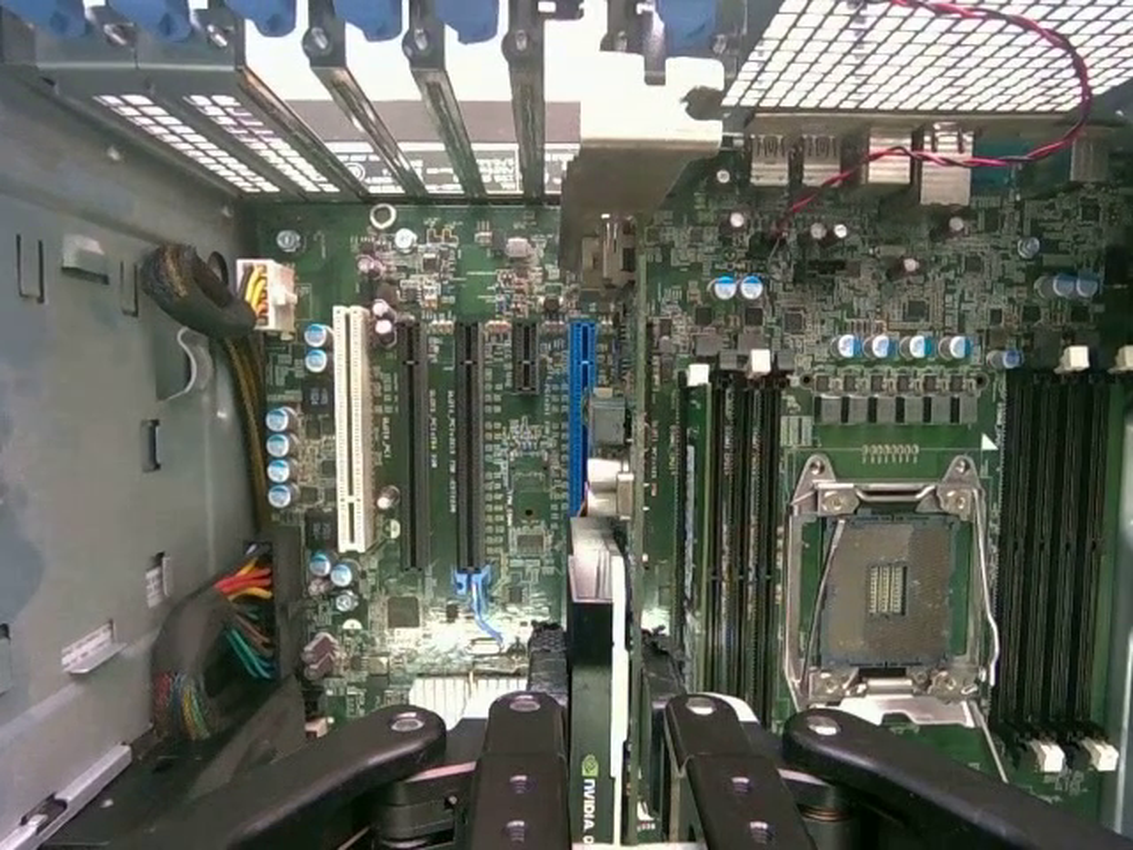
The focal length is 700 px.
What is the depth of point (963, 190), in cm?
22.5
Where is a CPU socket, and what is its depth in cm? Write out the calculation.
Pixel: (887, 602)
Opposite edges: (888, 712), (894, 482)
Apparent size = sqrt((894 - 888)**2 + (712 - 482)**2) = 230 px
Physical size ~ 8.6 cm
Depth = focal length * physical size / apparent size = 700 * 8.6 / 230 = 26.2 cm
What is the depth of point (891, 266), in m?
0.254
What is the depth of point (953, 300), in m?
0.256
